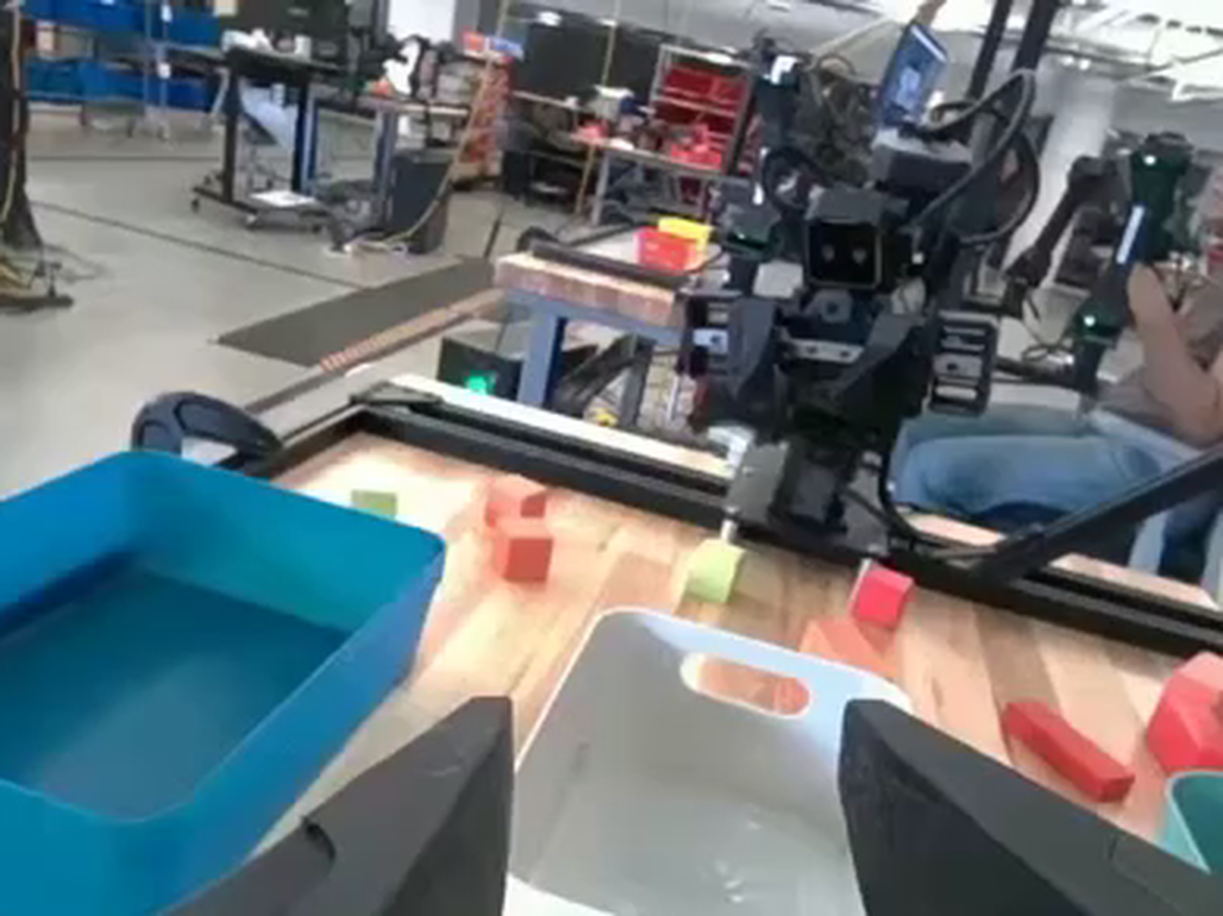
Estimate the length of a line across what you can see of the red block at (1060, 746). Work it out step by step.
Real span: about 7.8 cm
Opposite edges: (1005, 706), (1124, 793)
Span in the image = sqrt((1124 - 1005)^2 + (793 - 706)^2) = 147 px
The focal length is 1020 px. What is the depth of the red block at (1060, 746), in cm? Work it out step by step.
Depth = focal length * real span / span in the image = 1020 * 7.8 / 147 = 54.1 cm
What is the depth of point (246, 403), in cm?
306.4
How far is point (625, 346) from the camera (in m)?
2.25
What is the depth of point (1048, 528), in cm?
76.2
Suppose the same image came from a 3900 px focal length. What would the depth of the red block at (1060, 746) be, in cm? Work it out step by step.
Depth = focal length * real span / span in the image = 3900 * 7.8 / 147 = 206.9 cm
